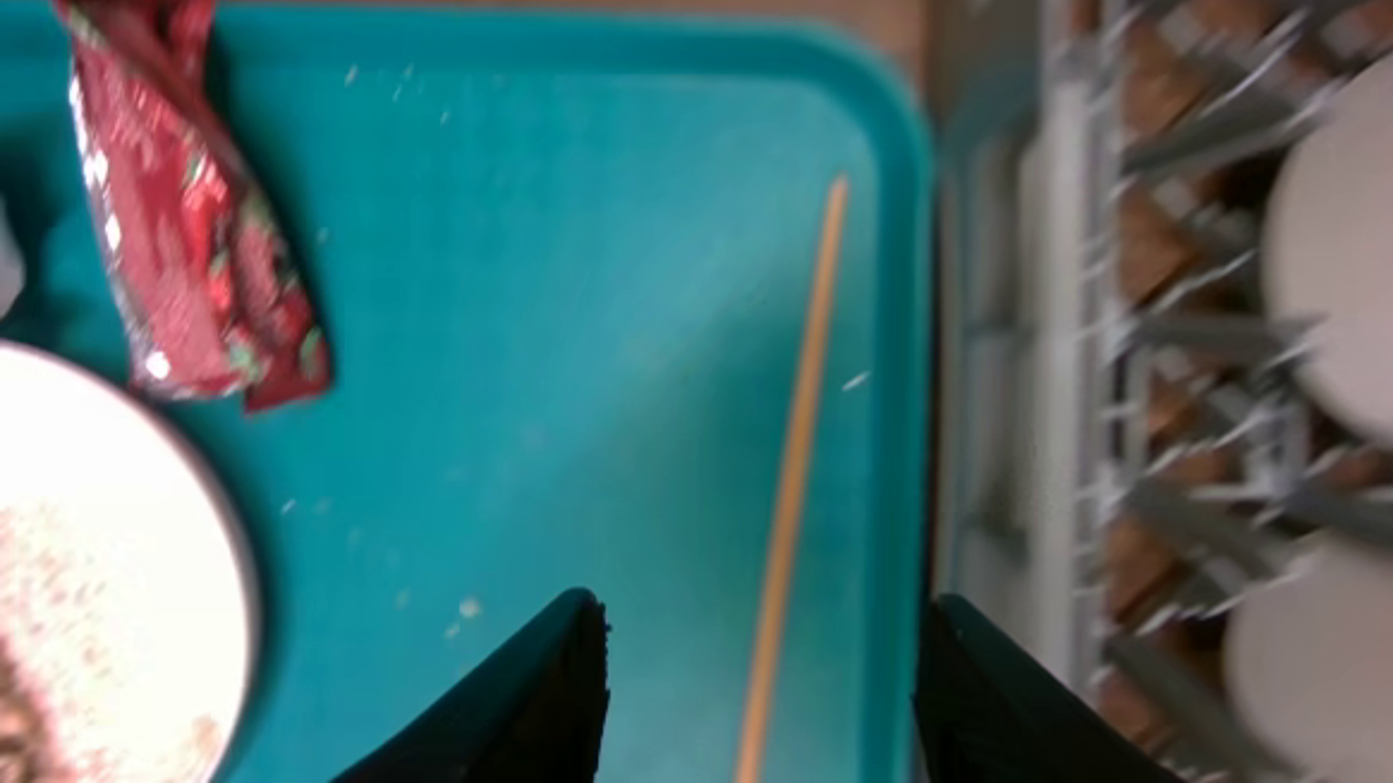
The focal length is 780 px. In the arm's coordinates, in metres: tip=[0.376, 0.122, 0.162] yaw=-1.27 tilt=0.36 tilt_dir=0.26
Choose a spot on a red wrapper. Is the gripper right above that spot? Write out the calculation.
Red wrapper: pixel (226, 338)
Going straight down, the gripper lands at: (754, 420)
Error right in the image ~ -0.155 m
Error up in the image ~ 0.029 m
Image right, in the arm's axes = (cos(yaw), sin(yaw)) = (cos(-1.27), sin(-1.27)) = (0.296, -0.955)
Image up, in the arm's axes = (-sin(yaw), cos(yaw)) = (0.955, 0.296)
Move = error right * image right + error up * image up = -0.155 * (0.296, -0.955) + 0.029 * (0.955, 0.296) = (-0.018, 0.157) m
Goal = tip + move = (0.376, 0.122) + (-0.018, 0.157) = (0.358, 0.279) m
Length of the move = sqrt((-0.018)**2 + 0.157**2) = 0.158 m
Lined up (within 0.02 m)? 0.158 >= 0.02, so no
